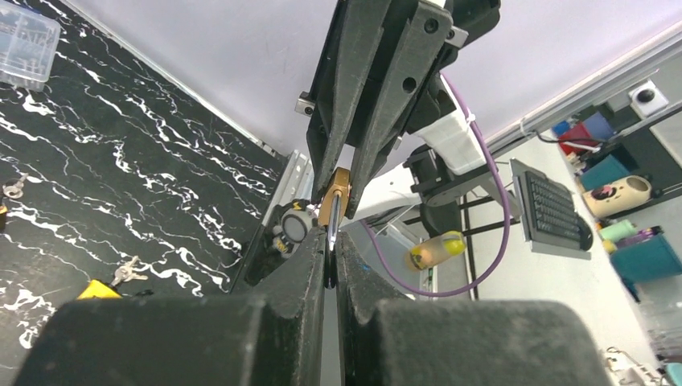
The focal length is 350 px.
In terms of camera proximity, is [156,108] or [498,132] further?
[498,132]

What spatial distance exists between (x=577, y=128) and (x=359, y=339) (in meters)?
3.561

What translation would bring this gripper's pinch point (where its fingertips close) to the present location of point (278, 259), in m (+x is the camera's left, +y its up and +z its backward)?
(0.111, -0.110, -0.555)

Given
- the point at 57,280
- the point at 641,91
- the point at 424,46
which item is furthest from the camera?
the point at 641,91

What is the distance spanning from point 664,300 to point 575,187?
0.885 m

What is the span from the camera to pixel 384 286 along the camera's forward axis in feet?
0.280

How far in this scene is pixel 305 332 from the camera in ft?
0.172

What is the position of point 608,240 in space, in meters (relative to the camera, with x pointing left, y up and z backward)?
(-1.771, -0.288, -2.221)

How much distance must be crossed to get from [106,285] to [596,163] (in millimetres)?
3213

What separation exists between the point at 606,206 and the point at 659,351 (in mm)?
923

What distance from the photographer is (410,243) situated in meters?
1.063

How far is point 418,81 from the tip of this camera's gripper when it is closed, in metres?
0.106

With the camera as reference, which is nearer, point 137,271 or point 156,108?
point 137,271

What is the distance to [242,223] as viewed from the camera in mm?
706

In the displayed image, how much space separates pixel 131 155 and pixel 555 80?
2.661 feet

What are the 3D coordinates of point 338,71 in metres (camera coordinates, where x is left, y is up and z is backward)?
(-0.002, 0.069, -0.192)

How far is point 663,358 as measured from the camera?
1.818 meters

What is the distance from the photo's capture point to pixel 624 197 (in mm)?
2297

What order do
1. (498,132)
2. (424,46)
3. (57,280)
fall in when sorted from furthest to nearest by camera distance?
1. (498,132)
2. (57,280)
3. (424,46)

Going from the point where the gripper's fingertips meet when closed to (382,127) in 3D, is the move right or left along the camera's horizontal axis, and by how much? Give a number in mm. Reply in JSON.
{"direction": "right", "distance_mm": 29}

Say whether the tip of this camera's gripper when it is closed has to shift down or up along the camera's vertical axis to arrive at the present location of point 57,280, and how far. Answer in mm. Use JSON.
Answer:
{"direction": "down", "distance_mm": 96}

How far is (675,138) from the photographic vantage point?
2.413 metres

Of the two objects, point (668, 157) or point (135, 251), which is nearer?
point (135, 251)

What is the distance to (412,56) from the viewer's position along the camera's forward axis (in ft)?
0.627

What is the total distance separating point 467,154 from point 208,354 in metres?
0.486

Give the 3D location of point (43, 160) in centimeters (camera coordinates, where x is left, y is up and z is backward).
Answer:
(44.3, 5.5, -52.1)

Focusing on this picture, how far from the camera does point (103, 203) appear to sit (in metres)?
0.547
